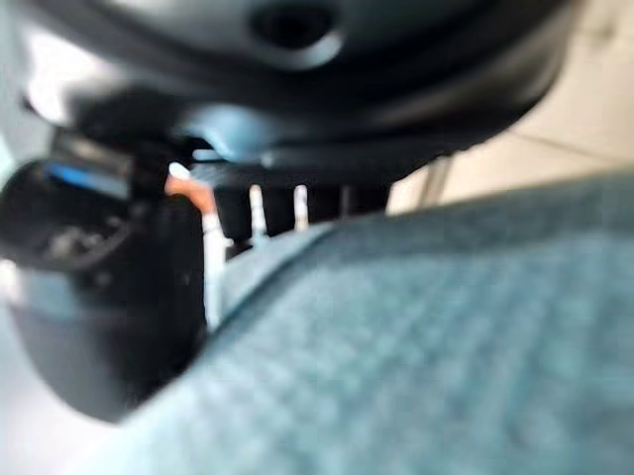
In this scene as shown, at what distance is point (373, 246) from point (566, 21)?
0.171 ft

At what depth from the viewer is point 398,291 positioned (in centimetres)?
6.4

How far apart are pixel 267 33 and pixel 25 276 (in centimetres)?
5.8

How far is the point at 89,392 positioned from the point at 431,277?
8.0 centimetres

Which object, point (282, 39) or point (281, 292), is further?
point (281, 292)

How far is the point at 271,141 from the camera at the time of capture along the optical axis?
0.057m

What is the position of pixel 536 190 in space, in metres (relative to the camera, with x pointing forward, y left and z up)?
(0.070, -0.051, 0.013)

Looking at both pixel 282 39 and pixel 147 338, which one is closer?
pixel 282 39

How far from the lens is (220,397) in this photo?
0.059m

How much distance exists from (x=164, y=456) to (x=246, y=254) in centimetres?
7.4

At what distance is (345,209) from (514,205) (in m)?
0.059

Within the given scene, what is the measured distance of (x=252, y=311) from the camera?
7.7 centimetres

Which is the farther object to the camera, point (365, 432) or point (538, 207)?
point (538, 207)

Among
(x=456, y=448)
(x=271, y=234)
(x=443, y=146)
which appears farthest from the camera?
(x=271, y=234)

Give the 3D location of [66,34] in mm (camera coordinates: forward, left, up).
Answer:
(40, 34, 29)

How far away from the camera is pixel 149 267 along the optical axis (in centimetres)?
6.2

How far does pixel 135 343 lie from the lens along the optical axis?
0.065 meters

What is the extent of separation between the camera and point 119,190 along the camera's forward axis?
0.192 feet

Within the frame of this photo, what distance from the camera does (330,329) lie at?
6.3 centimetres

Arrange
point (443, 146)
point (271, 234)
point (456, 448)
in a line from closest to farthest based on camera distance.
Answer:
point (456, 448) → point (443, 146) → point (271, 234)

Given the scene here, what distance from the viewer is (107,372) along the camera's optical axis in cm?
6.6

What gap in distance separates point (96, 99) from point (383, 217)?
2.70 inches

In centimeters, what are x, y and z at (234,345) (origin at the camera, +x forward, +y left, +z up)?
(6.9, 1.9, -2.3)
